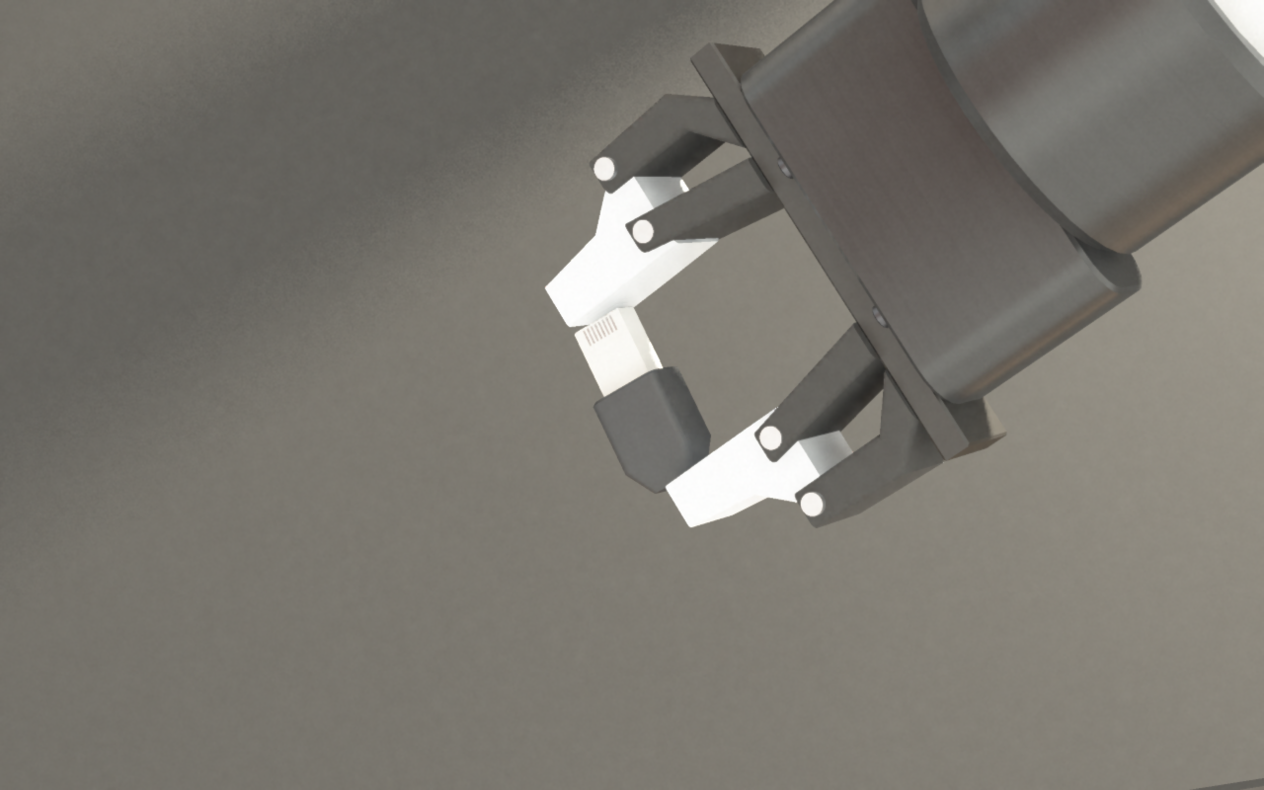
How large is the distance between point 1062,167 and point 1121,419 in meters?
0.272

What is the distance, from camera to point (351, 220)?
0.659 meters

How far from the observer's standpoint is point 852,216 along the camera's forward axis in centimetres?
41.5

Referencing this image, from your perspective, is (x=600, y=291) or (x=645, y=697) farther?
(x=645, y=697)

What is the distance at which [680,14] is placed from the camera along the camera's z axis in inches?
26.71

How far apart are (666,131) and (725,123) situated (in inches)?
0.51

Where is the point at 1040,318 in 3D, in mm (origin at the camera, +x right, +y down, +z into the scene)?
(73, -14, 401)

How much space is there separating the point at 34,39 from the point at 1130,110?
0.404 meters

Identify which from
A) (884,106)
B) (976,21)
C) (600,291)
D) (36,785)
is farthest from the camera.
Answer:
(36,785)

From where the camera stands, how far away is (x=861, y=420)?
64.2cm

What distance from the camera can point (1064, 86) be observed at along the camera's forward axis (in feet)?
1.236

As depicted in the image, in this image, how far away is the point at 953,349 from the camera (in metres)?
0.408

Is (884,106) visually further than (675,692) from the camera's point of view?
No

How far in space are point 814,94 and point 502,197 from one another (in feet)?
0.836

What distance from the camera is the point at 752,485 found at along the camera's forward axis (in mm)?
434

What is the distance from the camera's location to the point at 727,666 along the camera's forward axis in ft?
2.038

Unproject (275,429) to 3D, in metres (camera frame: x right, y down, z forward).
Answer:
(-0.102, 0.010, 0.640)

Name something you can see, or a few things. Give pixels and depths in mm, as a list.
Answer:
- plug (643,402): 449 mm
